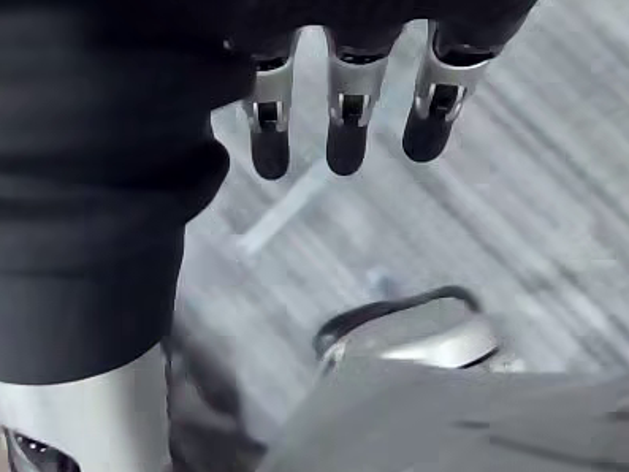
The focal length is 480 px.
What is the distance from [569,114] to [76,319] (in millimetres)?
634

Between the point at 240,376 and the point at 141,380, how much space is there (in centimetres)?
55.1

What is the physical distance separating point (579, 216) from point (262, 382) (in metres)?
0.420

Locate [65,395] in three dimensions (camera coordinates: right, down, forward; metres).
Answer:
(-0.036, 0.023, 0.064)

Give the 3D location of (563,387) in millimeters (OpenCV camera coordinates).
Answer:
(80, 49, 158)

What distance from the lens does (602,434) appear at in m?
0.119

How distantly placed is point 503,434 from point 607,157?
543mm

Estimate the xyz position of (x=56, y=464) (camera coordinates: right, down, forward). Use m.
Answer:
(-0.040, 0.035, 0.068)

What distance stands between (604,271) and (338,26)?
581 millimetres

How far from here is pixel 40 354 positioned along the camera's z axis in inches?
2.36

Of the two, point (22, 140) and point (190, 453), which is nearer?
point (22, 140)

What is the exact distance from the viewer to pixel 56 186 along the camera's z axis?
0.171 ft

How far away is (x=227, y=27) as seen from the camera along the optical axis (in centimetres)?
5.6

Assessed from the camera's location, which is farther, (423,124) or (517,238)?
(517,238)

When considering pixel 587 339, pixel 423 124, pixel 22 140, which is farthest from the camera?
pixel 587 339

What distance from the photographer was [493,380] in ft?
0.592

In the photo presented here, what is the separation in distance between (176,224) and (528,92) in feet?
2.010

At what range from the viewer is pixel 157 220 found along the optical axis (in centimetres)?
6.0

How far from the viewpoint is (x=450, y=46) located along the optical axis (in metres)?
0.125

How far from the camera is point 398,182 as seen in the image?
59.7cm

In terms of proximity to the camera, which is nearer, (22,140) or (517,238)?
(22,140)

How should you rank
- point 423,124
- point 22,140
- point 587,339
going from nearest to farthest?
point 22,140 < point 423,124 < point 587,339

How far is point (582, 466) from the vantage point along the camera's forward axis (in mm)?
109
